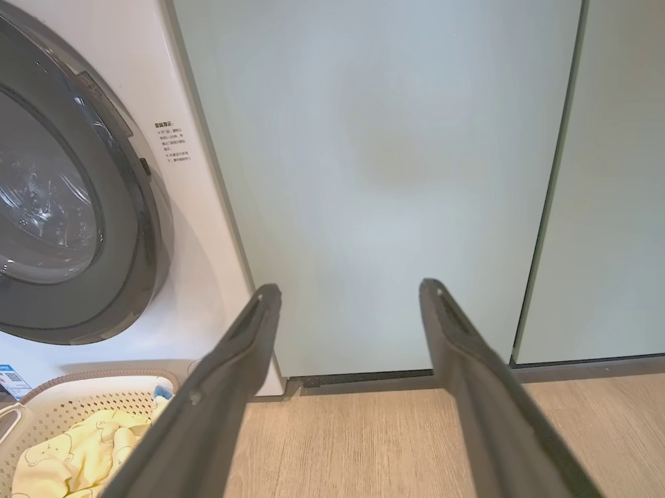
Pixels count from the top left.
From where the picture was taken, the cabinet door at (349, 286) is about 0.516m away.
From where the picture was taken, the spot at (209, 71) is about 0.374m away.
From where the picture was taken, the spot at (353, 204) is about 0.447m away.
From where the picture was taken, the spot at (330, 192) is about 0.440m away.
